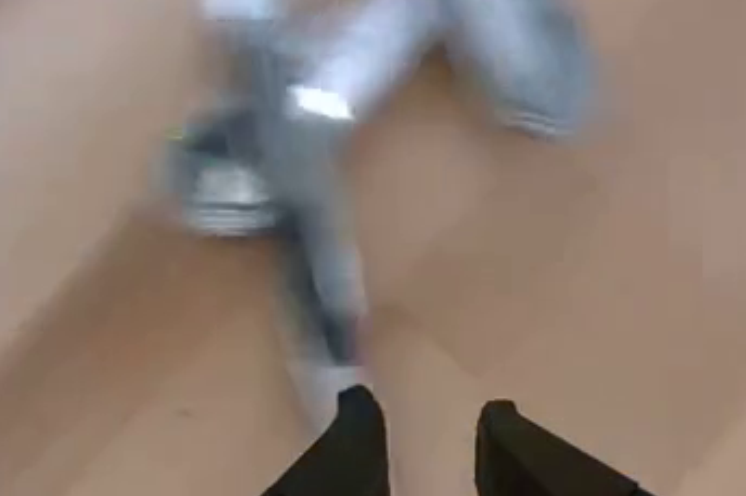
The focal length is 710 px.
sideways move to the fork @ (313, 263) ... left by 2 cm
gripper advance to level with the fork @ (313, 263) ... 3 cm
